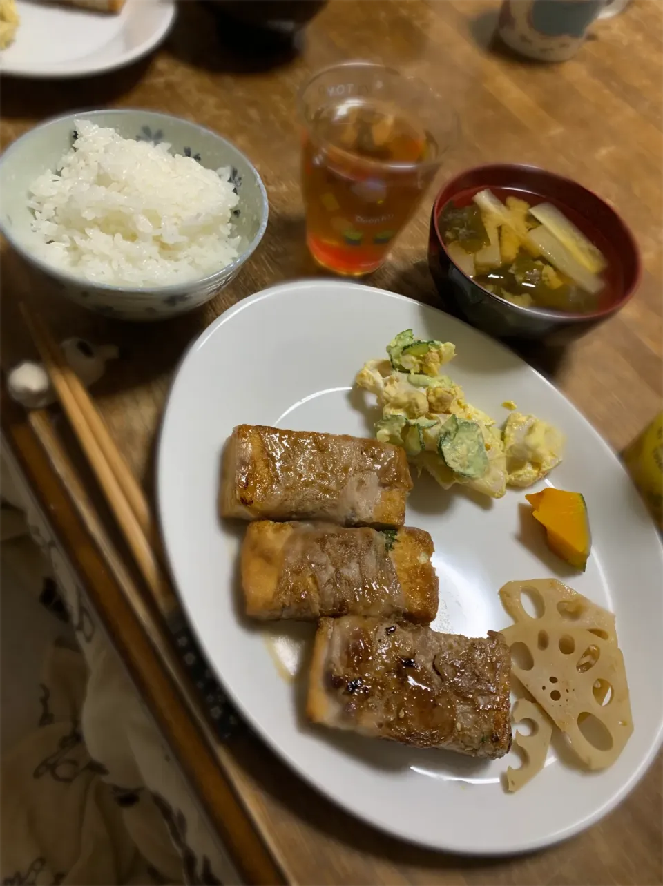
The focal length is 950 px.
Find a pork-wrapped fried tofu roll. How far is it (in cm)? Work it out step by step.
Location: (411, 685)
Endpoints: (312, 663), (509, 706)
Size in the image = √((509 - 312)² + (706 - 663)²) = 202 px
Real size ≈ 7.7 cm
Distance from the camera = focal length · real size / size in the image = 950 · 7.7 / 202 = 36.2 cm
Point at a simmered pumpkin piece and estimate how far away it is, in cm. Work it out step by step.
Location: (563, 523)
Endpoints: (546, 487), (584, 570)
Size in the image = √((584 - 546)² + (570 - 487)²) = 91 px
Real size ≈ 4.0 cm
Distance from the camera = focal length · real size / size in the image = 950 · 4.0 / 91 = 41.8 cm
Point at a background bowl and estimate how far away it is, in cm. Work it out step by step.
Location: (519, 315)
Endpoints: (428, 260), (637, 252)
Size in the image = √((637 - 428)² + (260 - 252)²) = 209 px
Real size ≈ 10.1 cm
Distance from the camera = focal length · real size / size in the image = 950 · 10.1 / 209 = 45.9 cm
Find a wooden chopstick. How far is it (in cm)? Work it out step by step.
Location: (106, 464)
Endpoints: (23, 302), (175, 608)
Size in the image = √((175 - 23)² + (608 - 302)²) = 342 px
Real size ≈ 13.7 cm
Distance from the camera = focal length · real size / size in the image = 950 · 13.7 / 342 = 38.1 cm
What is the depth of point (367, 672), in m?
0.360
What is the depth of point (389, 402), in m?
0.430
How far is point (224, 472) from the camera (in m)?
0.390
